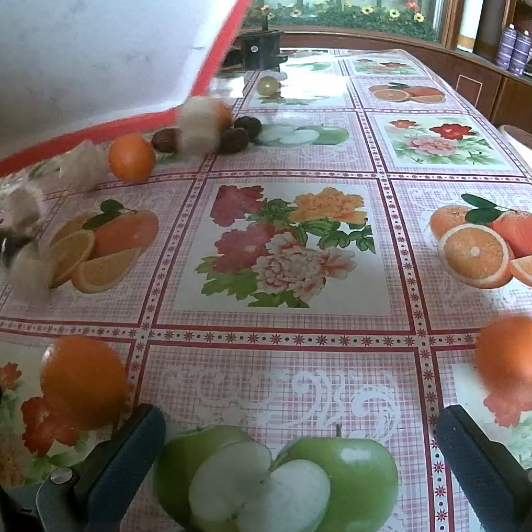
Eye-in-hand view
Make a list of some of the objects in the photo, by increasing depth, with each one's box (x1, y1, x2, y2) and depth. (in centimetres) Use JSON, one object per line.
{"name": "orange fruit", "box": [40, 335, 127, 431], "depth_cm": 9.4}
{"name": "pale green round fruit", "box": [154, 425, 253, 528], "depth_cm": 10.0}
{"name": "orange fruit", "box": [438, 223, 514, 289], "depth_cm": 14.7}
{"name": "orange fruit", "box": [71, 248, 141, 294], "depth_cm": 14.8}
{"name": "orange fruit", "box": [50, 230, 95, 288], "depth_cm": 16.0}
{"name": "orange fruit", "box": [429, 205, 471, 239], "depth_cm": 16.3}
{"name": "orange fruit", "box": [89, 210, 159, 259], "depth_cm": 16.7}
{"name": "orange fruit", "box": [50, 211, 97, 247], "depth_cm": 17.3}
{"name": "orange fruit", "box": [108, 133, 156, 183], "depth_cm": 17.6}
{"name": "dark brown round fruit", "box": [217, 127, 249, 154], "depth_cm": 20.3}
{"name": "dark brown round fruit", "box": [151, 128, 179, 153], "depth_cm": 20.7}
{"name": "dark brown round fruit", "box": [233, 116, 262, 141], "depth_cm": 21.3}
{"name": "orange fruit", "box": [372, 88, 411, 102], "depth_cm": 27.8}

